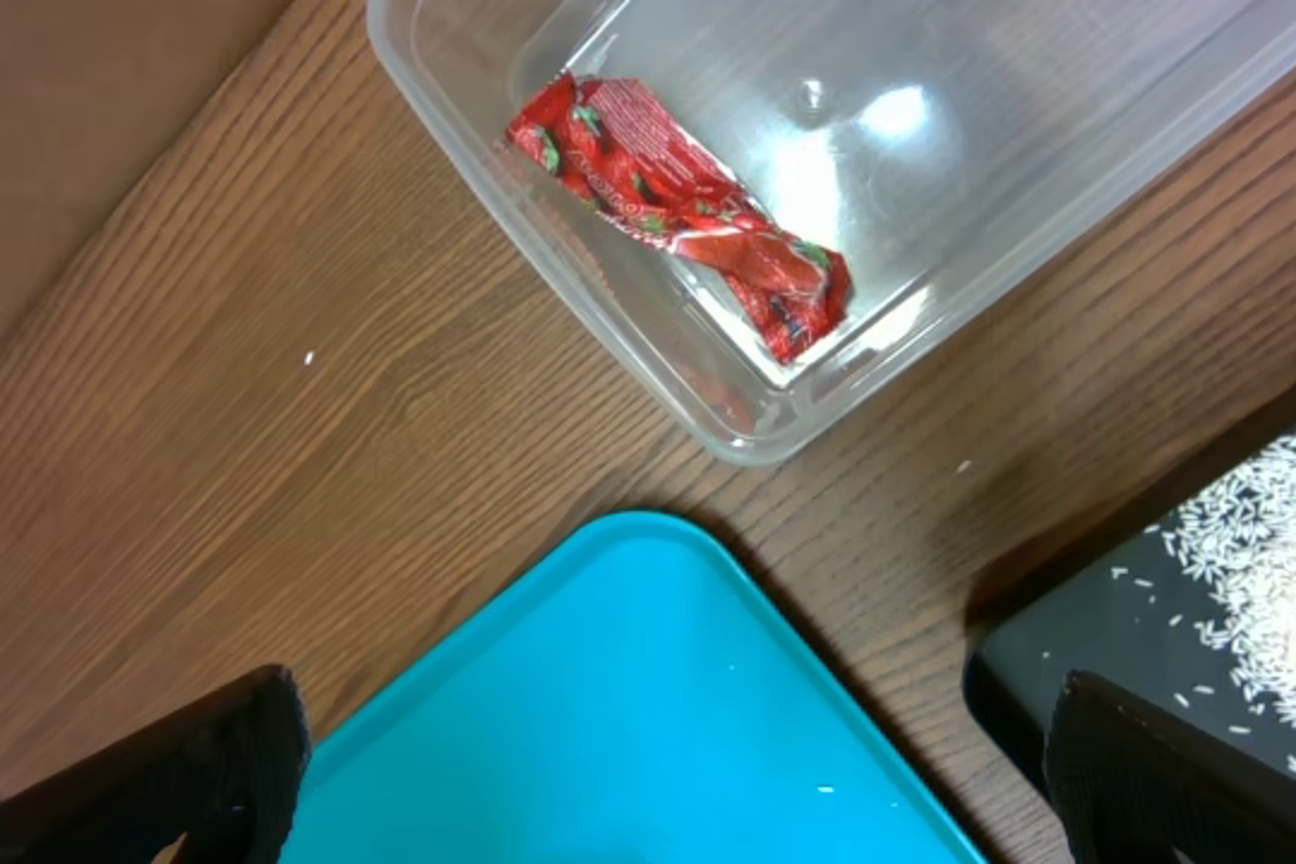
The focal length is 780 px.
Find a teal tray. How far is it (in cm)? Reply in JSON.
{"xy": [622, 723], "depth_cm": 35.4}
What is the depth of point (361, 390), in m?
0.365
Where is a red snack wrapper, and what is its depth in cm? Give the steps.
Pixel: (596, 130)
Endpoints: (545, 87), (837, 326)
Apparent size = sqrt((837 - 545)**2 + (326 - 87)**2) = 377 px
Real size ~ 13.4 cm
Distance from the camera = focal length * real size / apparent size = 780 * 13.4 / 377 = 27.7 cm
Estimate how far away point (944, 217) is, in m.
0.294
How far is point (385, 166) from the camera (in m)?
0.346
